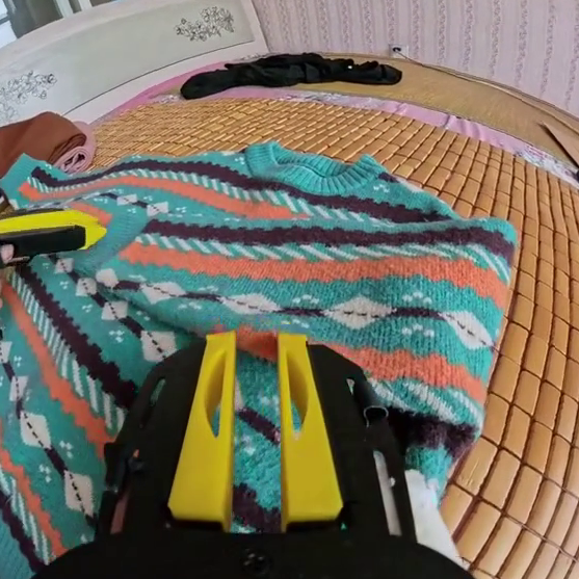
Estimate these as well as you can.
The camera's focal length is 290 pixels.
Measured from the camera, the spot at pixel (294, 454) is 2.6 inches away.
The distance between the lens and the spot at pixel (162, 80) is 43.9 inches.
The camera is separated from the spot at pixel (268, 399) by 6.9 inches.
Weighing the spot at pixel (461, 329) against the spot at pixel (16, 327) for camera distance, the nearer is the spot at pixel (461, 329).
